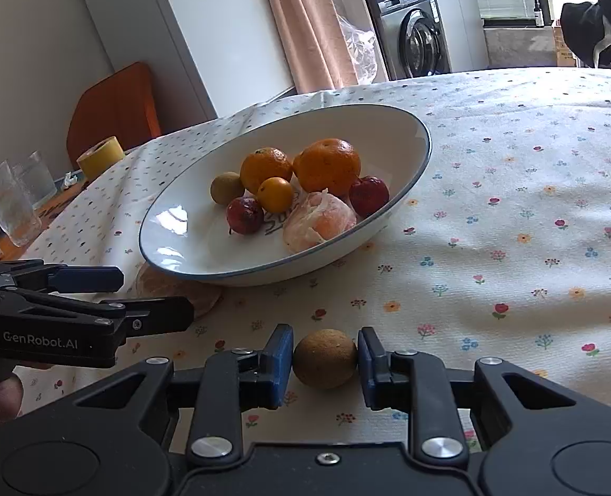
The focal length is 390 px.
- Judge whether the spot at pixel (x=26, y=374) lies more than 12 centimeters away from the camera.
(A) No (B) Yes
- B
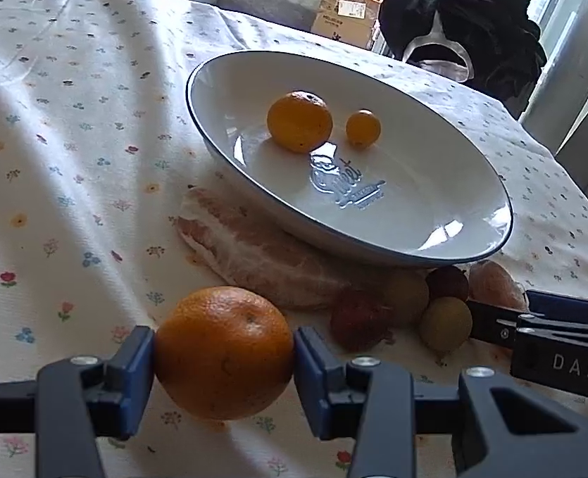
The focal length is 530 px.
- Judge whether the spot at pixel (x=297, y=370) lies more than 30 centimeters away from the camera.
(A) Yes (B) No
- B
